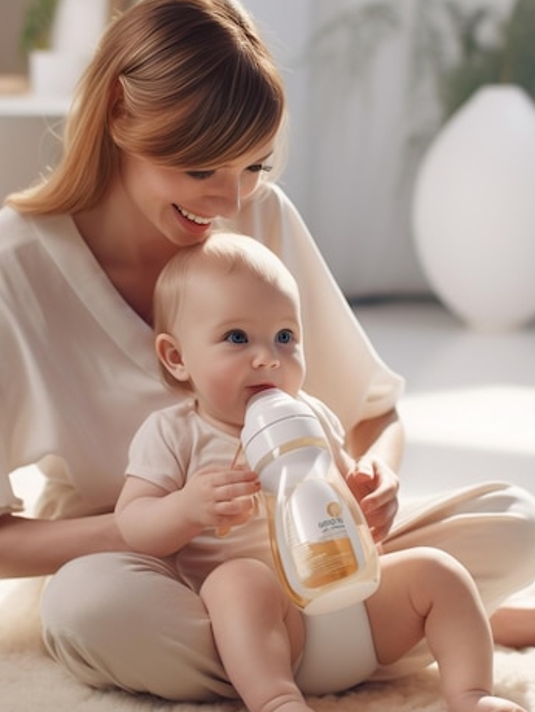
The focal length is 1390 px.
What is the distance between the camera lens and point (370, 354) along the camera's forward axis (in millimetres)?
1386

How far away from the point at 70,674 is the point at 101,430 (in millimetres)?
220

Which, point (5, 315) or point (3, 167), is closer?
point (5, 315)

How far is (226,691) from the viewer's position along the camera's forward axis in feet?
3.46

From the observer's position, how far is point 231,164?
44.7 inches

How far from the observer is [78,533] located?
1.15 metres

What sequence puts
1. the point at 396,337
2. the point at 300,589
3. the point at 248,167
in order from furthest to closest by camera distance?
the point at 396,337 → the point at 248,167 → the point at 300,589

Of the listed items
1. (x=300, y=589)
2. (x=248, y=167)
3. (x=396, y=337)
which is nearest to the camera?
(x=300, y=589)

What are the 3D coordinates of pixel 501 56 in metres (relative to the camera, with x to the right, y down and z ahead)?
(0.61, -0.78, 3.60)

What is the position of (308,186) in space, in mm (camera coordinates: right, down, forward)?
(114, -473, 3872)

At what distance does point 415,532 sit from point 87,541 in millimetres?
272

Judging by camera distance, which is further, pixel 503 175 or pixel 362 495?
pixel 503 175

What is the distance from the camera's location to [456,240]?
3.41 metres

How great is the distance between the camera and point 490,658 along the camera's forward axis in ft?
3.40

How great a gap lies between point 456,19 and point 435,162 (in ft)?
1.49

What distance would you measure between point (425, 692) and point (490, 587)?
113mm

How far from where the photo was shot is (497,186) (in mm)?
3369

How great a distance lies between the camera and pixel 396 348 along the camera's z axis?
312 cm

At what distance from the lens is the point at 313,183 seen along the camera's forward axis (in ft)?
12.7

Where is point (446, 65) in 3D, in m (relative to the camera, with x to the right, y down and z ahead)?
(0.48, -0.77, 3.71)

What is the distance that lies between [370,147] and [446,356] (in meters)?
1.02

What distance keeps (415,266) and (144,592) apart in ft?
9.88
